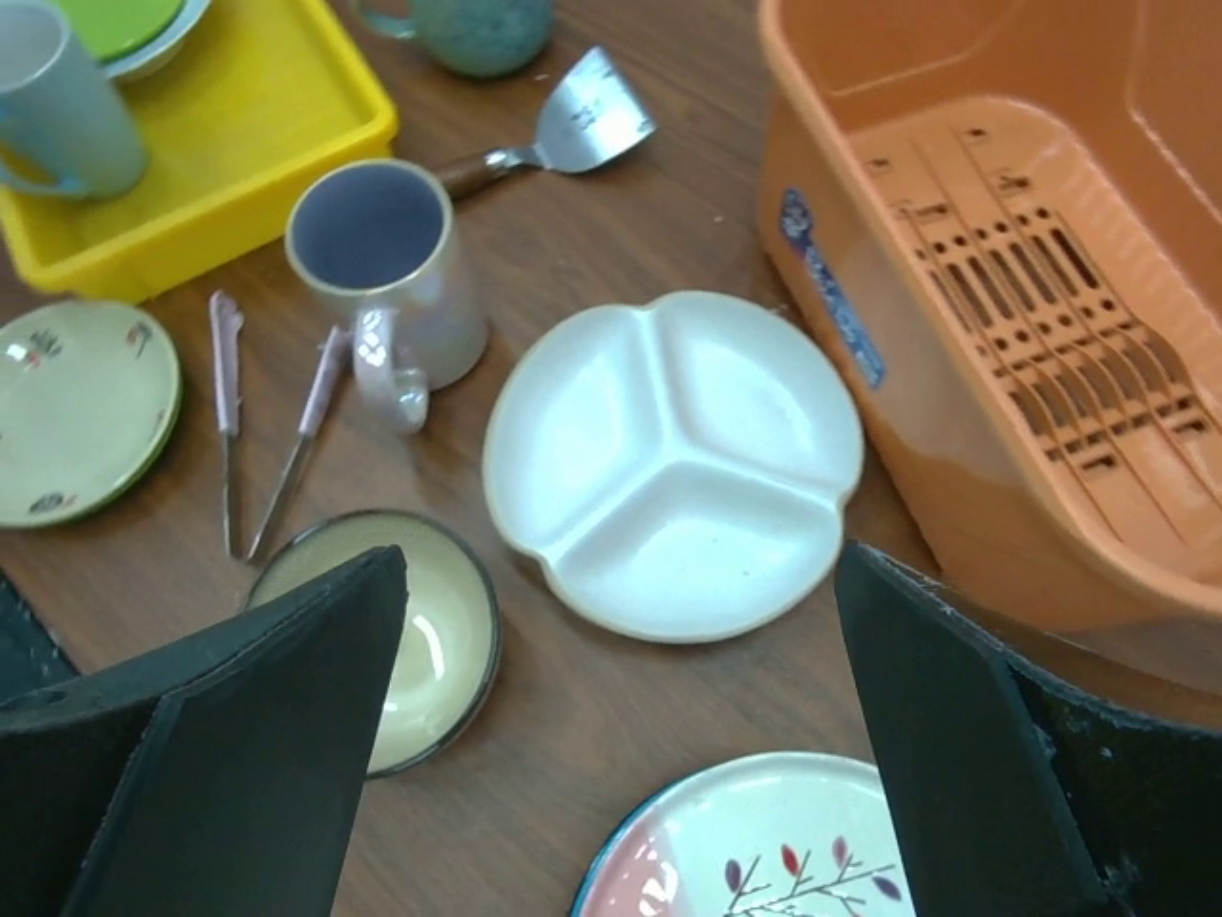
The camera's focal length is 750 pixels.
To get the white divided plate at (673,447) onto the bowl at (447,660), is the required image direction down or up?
down
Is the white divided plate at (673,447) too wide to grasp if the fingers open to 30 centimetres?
no
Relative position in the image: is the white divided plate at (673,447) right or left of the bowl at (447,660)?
right
